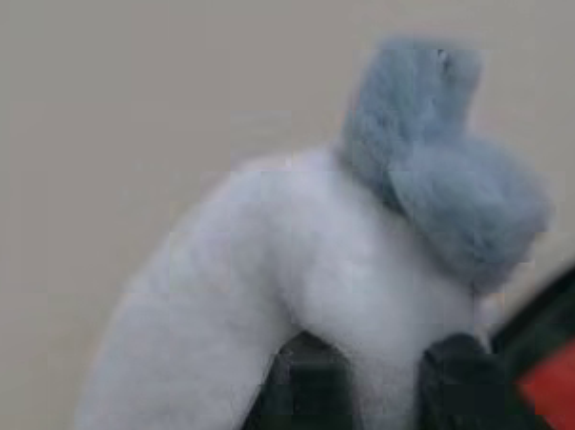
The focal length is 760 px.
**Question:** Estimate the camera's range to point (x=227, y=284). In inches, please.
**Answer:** Maybe 4.0 inches.

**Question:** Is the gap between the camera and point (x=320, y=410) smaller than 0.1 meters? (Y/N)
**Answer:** Y

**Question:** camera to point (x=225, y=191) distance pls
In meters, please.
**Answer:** 0.109 meters or so.

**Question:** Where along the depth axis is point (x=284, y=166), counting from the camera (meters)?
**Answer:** 0.102 meters or so.

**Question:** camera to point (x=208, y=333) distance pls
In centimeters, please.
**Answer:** 10.2 centimeters from the camera.

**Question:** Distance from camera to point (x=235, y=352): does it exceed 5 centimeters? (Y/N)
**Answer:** Y

